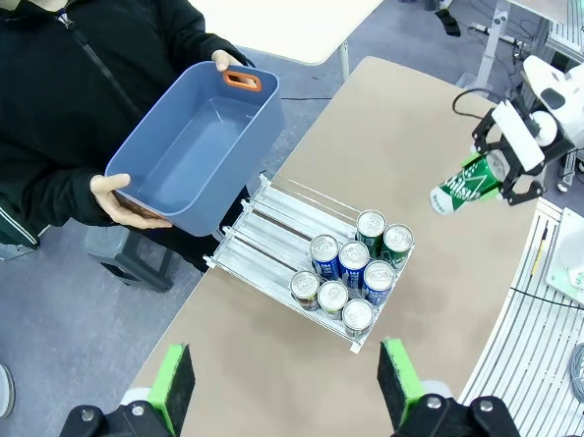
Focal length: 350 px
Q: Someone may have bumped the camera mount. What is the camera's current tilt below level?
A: 63 degrees
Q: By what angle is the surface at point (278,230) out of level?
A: 3 degrees
